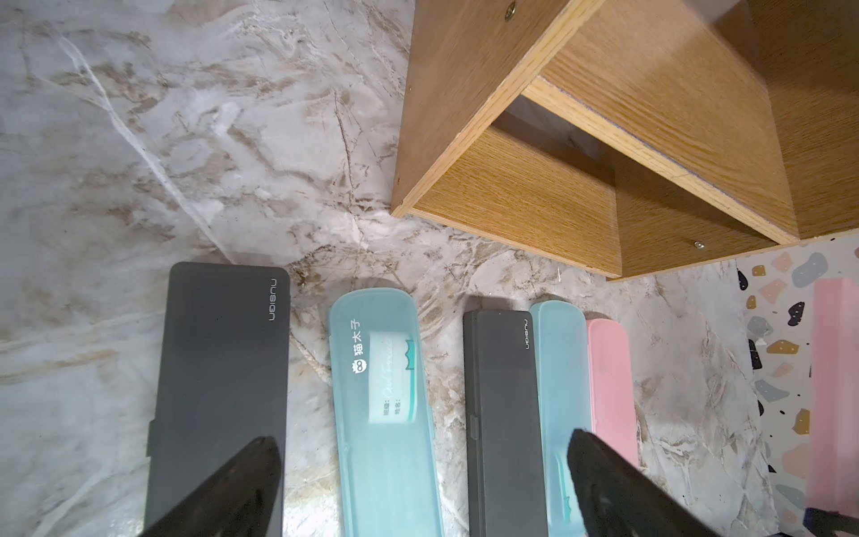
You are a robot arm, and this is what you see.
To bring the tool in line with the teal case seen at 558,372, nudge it right.
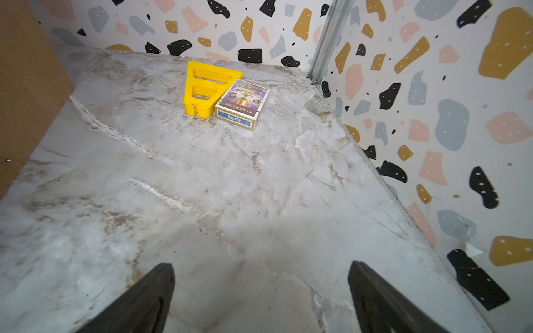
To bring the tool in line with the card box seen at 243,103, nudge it left.
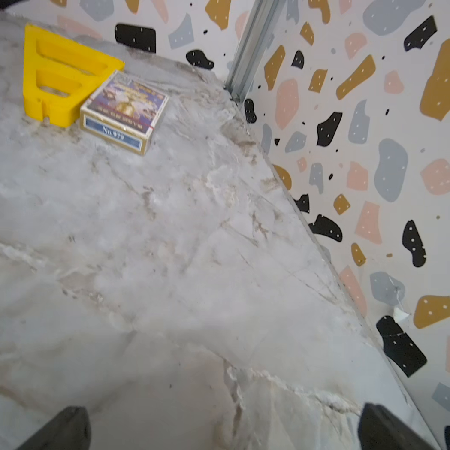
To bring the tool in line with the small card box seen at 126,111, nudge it left.
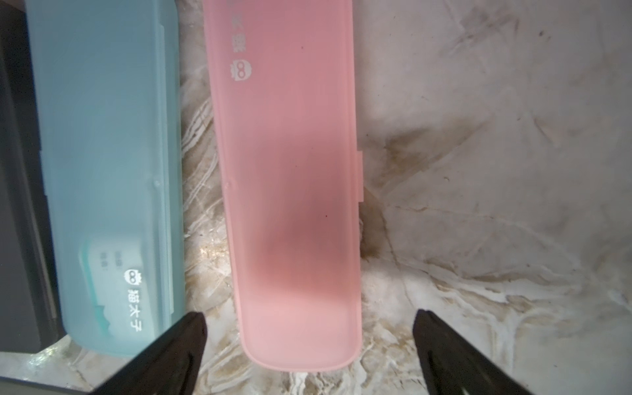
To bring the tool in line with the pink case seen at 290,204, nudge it left.
